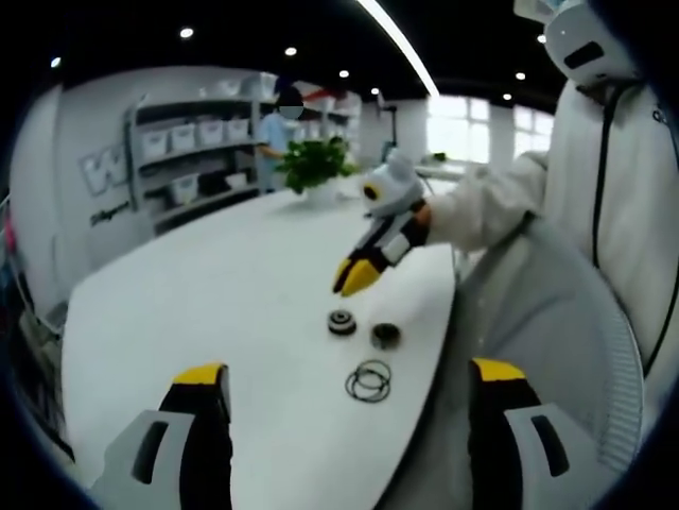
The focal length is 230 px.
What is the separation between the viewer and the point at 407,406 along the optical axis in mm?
207

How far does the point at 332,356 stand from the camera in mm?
280

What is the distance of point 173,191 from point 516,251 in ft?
8.52

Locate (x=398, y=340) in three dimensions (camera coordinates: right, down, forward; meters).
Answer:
(0.075, 0.112, 0.298)

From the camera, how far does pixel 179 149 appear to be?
1504 millimetres

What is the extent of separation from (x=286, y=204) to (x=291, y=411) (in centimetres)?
101.4

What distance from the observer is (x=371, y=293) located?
402 mm

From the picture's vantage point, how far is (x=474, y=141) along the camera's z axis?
3.77m

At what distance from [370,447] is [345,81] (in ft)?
17.67

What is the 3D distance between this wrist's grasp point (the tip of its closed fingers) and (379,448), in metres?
0.14

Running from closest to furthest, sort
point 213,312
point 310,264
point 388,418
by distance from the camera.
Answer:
1. point 388,418
2. point 213,312
3. point 310,264

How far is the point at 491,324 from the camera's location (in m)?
0.24

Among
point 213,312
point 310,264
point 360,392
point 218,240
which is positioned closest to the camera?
point 360,392

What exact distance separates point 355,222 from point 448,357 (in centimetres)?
56.6

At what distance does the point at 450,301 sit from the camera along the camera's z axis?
1.205 ft

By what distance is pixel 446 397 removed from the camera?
0.22 meters

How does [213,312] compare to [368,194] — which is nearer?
[368,194]

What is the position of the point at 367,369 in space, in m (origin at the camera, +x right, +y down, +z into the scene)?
(0.028, 0.135, 0.258)

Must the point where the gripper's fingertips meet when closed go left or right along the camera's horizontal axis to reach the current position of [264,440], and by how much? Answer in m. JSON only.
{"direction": "left", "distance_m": 0.087}

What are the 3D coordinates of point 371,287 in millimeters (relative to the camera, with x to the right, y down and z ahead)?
(51, 49, 420)

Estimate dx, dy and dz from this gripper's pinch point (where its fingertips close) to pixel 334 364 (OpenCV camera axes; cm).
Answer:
(-1.6, 7.4, 15.2)

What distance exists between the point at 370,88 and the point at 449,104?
1.84 m

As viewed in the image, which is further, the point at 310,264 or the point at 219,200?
the point at 219,200

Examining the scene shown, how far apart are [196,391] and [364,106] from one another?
5.64m

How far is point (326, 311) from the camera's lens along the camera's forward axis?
0.36 metres

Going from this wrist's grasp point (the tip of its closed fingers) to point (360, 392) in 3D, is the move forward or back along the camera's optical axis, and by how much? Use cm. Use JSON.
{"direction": "forward", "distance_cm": 11.4}

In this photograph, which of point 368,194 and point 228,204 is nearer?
point 368,194
